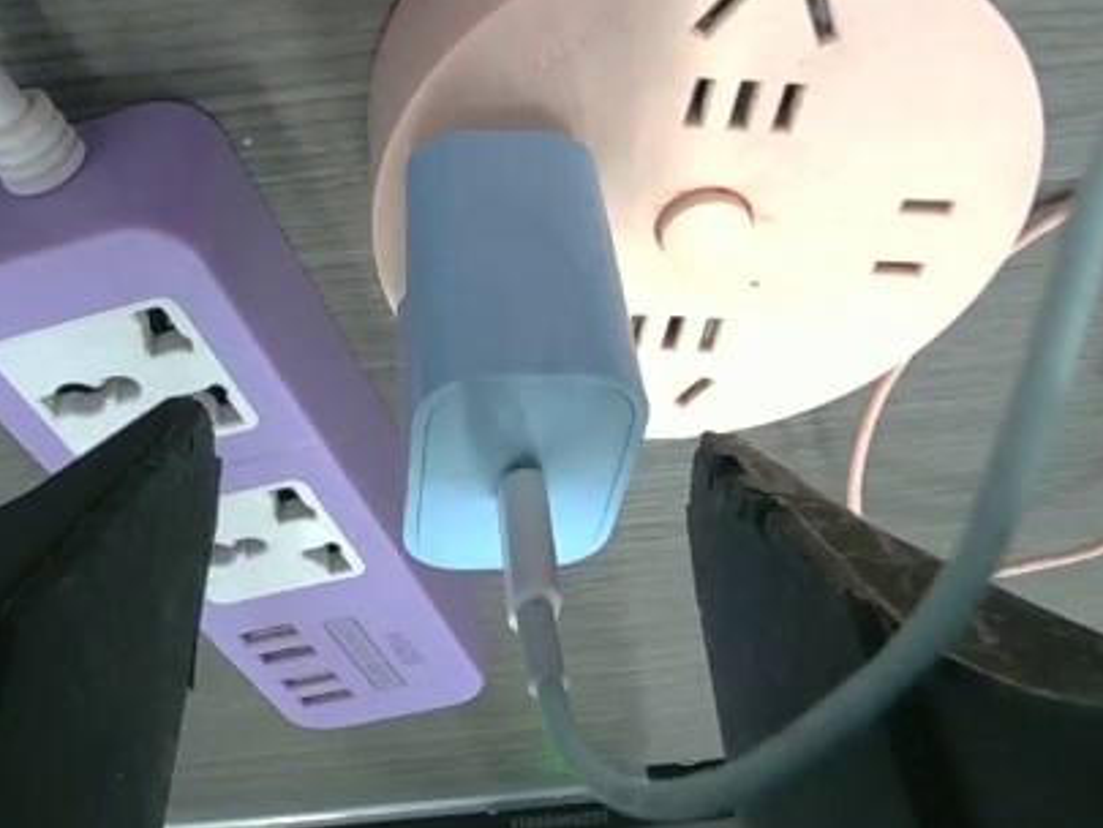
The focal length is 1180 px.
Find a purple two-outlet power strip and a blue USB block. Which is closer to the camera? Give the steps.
Purple two-outlet power strip: pixel (118, 292), depth ≈ 17.8 cm
Blue USB block: pixel (521, 349), depth ≈ 13.2 cm
Compare the depths: 13.2 < 17.8
Closer: blue USB block
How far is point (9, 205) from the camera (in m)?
0.182
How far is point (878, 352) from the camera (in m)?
0.200
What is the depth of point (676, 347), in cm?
19.6
